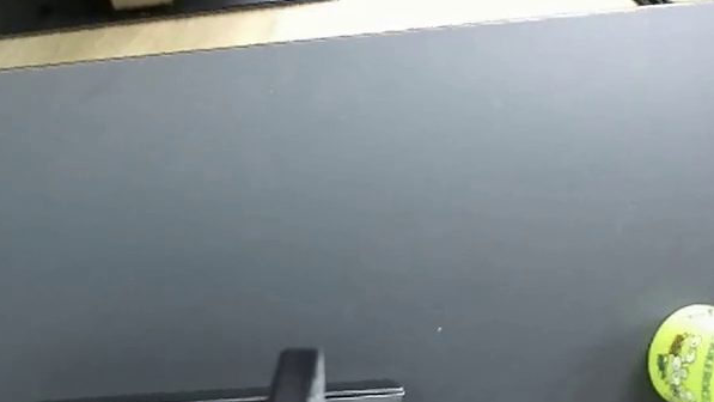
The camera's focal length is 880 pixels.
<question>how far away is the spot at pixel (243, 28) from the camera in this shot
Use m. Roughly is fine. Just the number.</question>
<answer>1.38</answer>
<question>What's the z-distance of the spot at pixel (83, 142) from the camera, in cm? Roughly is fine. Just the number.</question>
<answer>58</answer>
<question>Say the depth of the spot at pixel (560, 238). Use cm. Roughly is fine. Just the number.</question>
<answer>66</answer>
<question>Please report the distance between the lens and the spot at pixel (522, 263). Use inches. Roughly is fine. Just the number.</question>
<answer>26</answer>
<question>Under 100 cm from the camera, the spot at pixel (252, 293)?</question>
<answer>Yes.</answer>
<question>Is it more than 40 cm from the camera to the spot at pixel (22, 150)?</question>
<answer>Yes.</answer>
